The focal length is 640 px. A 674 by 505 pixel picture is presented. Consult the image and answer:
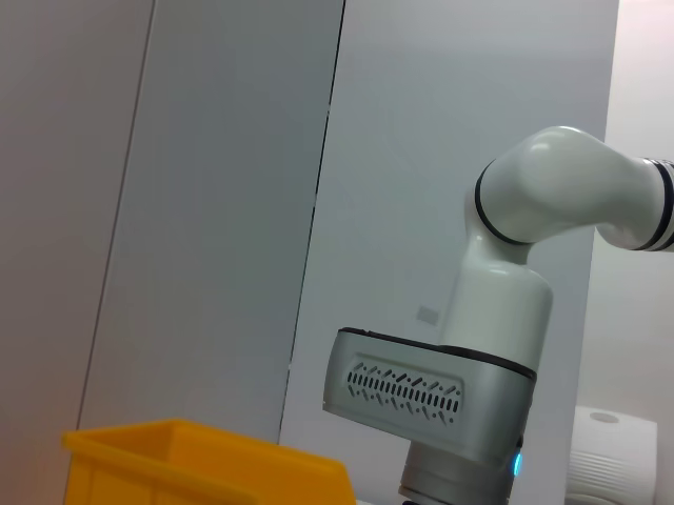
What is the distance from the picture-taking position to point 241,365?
33.62 inches

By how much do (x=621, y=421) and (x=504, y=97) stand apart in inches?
85.78

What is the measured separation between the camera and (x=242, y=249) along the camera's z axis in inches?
32.71

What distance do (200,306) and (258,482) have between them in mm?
249

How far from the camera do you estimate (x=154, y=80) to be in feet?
2.145

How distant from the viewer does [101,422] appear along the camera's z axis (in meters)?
0.629

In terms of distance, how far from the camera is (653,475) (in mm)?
2530

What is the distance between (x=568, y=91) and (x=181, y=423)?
67.6 cm

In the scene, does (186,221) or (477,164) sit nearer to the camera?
(186,221)

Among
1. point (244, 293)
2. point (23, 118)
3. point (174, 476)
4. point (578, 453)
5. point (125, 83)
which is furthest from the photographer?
point (578, 453)

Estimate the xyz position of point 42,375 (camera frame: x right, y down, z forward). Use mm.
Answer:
(-248, 103, 560)

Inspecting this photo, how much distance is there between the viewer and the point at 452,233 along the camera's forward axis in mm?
926

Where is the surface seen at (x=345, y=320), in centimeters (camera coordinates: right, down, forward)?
(2.4, 9.7, 96.1)

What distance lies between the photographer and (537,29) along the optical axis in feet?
3.047

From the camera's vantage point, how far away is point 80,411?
0.605 m

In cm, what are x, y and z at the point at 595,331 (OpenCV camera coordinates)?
(112.7, 32.4, 274.6)

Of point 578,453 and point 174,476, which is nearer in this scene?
point 174,476

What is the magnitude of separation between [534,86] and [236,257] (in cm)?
48.6

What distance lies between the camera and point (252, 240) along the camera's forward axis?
84.7 centimetres

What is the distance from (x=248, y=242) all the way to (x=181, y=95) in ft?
0.721

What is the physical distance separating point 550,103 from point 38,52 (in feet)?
2.188

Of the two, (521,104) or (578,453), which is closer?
(521,104)

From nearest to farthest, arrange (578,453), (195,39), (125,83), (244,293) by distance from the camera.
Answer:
(125,83) < (195,39) < (244,293) < (578,453)
